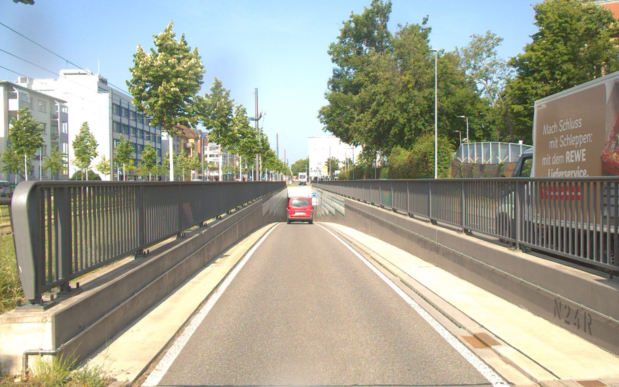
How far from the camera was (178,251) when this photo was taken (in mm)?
8727

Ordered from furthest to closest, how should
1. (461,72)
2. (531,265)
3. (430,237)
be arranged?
(461,72) → (430,237) → (531,265)

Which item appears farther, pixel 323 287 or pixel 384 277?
pixel 384 277

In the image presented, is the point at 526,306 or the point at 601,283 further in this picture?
the point at 526,306

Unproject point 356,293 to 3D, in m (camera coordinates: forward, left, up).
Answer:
(8.24, -0.72, -1.46)

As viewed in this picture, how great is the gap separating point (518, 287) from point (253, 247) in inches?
372

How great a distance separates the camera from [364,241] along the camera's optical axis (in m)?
17.5

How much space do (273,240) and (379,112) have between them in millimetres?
40997

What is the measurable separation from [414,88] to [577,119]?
5085 centimetres

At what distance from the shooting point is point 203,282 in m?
8.99

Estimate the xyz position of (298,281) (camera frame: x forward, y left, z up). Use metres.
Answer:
(9.36, 0.19, -1.45)

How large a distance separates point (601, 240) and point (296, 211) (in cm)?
3267

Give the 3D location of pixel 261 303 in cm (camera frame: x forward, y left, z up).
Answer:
(750, 66, -145)

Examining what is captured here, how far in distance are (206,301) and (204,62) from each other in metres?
9.86

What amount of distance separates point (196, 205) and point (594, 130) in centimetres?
766

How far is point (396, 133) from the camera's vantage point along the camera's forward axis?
6126cm

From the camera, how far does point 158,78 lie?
1516cm

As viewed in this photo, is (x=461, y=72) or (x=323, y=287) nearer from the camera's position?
(x=323, y=287)

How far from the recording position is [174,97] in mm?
15840

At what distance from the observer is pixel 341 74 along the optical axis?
77004 millimetres

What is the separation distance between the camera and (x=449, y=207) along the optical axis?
11.2 metres

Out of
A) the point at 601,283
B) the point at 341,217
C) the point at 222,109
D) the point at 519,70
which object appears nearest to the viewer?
the point at 601,283

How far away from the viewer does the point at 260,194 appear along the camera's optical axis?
33.0 m
